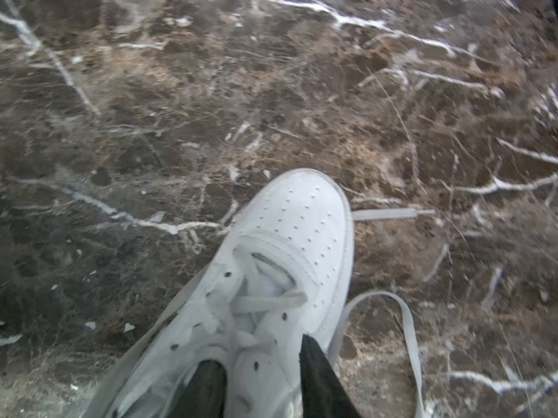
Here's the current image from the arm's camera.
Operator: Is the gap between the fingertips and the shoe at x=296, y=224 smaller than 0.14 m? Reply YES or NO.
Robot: YES.
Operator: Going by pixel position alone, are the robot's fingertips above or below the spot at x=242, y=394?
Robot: Above.
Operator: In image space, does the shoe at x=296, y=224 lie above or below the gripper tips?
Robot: Above.
